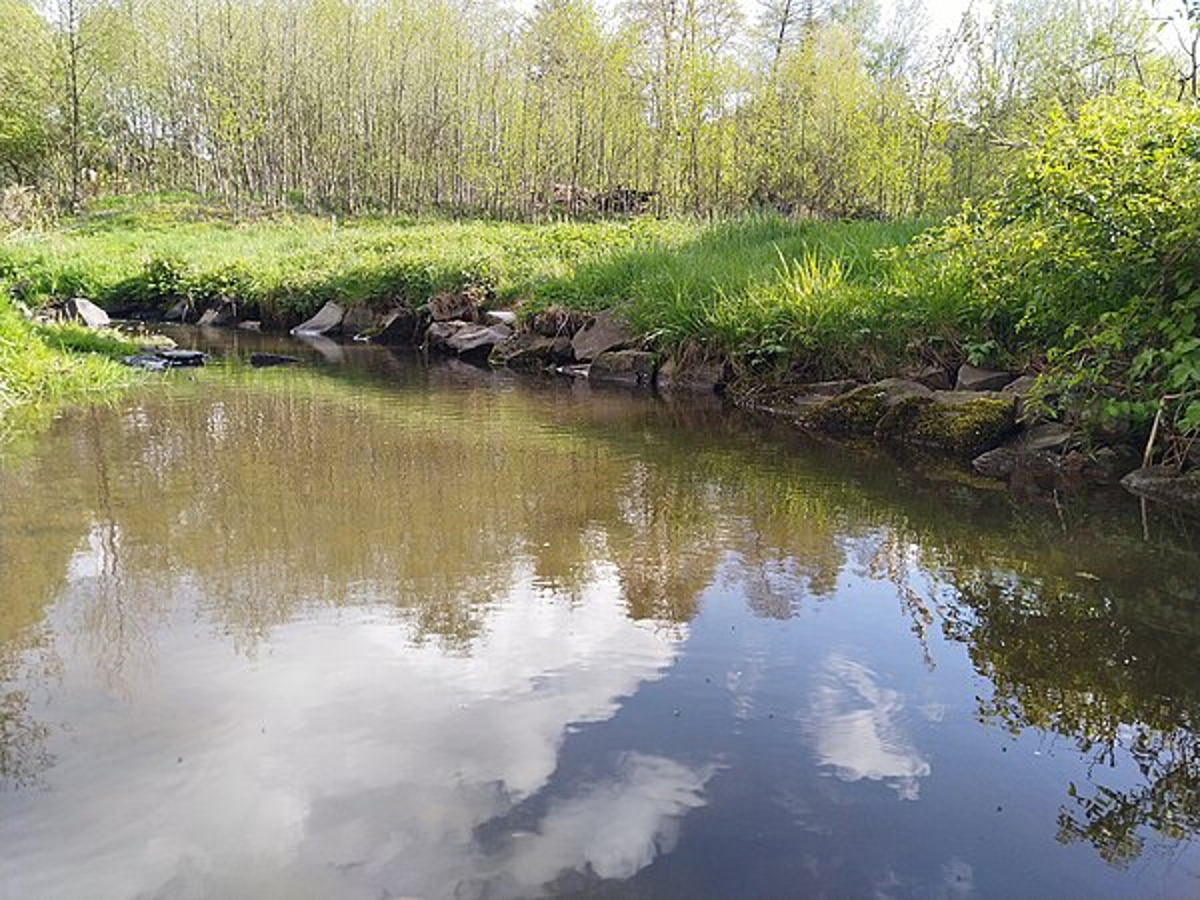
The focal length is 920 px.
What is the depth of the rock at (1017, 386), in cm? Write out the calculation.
Endpoints: (1007, 393), (1036, 376)
Actual size ≈ 19.3 cm
Apparent size = sqrt((1036 - 1007)^2 + (393 - 376)^2) = 34 px
Depth = focal length * actual size / apparent size = 920 * 19.3 / 34 = 522.2 cm
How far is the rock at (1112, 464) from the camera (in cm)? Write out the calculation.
Endpoints: (1084, 467), (1141, 462)
Actual size ≈ 28.9 cm
Apparent size = sqrt((1141 - 1084)^2 + (467 - 462)^2) = 57 px
Depth = focal length * actual size / apparent size = 920 * 28.9 / 57 = 466.5 cm
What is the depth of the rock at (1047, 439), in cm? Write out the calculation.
Endpoints: (1018, 436), (1070, 438)
Actual size ≈ 28.3 cm
Apparent size = sqrt((1070 - 1018)^2 + (438 - 436)^2) = 52 px
Depth = focal length * actual size / apparent size = 920 * 28.3 / 52 = 500.7 cm
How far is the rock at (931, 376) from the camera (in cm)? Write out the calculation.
Endpoints: (906, 378), (952, 378)
Actual size ≈ 31.4 cm
Apparent size = 952 - 906 = 46 px
Depth = focal length * actual size / apparent size = 920 * 31.4 / 46 = 628.0 cm
